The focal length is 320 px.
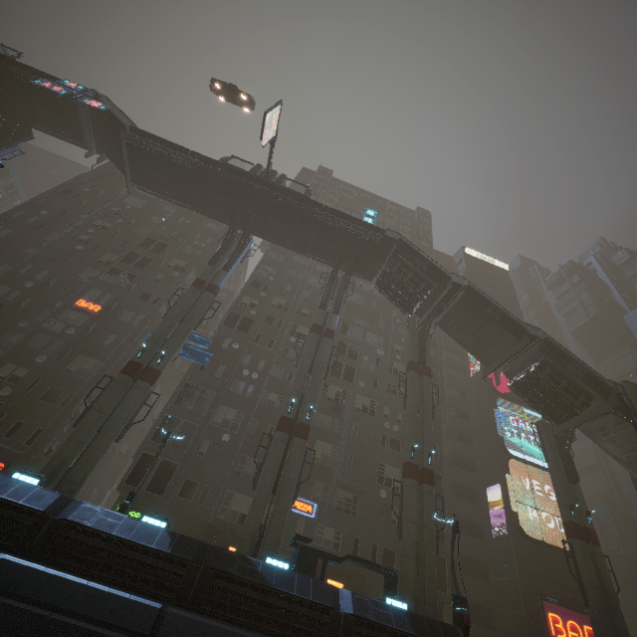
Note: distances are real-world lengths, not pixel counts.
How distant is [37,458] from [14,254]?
21.1 m

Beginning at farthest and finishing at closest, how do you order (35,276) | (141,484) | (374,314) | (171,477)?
(374,314)
(35,276)
(171,477)
(141,484)

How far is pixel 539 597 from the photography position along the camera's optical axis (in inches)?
962

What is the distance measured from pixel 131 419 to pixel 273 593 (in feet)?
40.2

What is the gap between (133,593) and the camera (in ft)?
37.6

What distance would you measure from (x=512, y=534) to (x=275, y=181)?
3699 centimetres

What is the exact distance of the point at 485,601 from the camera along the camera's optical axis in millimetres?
25984

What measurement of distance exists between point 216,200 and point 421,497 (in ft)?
95.9

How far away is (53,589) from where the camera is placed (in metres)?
10.7

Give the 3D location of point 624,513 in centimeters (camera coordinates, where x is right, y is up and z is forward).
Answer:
(4471, -2843, 4653)

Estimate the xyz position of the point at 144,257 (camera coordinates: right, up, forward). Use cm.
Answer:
(-1878, 662, 3444)

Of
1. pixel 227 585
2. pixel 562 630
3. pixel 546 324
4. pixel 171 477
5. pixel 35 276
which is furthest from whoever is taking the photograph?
pixel 546 324

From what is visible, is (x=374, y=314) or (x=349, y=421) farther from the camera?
(x=374, y=314)

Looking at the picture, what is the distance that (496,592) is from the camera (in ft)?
86.8

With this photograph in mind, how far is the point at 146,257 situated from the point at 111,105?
557 inches

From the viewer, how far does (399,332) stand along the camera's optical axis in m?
40.7

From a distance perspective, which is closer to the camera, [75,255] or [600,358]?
[75,255]

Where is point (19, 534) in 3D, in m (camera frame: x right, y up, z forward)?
(-10.92, -7.91, 11.63)

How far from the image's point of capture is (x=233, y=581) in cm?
1266

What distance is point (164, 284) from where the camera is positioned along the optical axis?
34.6 meters

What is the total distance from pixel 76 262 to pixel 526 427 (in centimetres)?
5027

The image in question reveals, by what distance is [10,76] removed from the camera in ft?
94.8

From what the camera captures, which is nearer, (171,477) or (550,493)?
(171,477)
